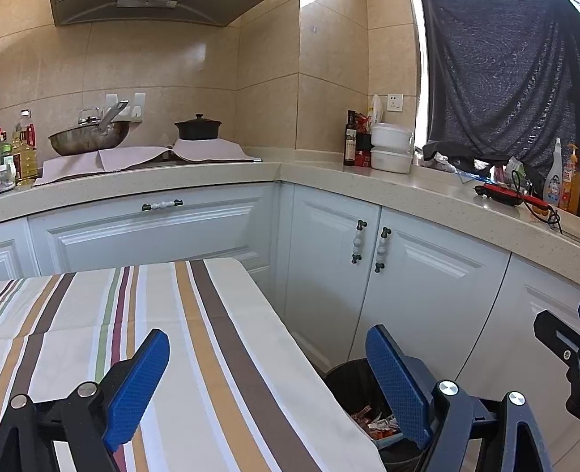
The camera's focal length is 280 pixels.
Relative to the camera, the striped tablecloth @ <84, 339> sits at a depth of 0.273 meters.
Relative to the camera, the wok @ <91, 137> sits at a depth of 0.648 meters.
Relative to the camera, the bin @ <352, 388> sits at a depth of 0.520 meters.
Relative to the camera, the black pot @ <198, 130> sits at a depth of 0.953 meters.
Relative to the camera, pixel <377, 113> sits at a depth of 1.112 meters.
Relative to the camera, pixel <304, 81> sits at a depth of 0.955 meters.
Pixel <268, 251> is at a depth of 1.001 meters.
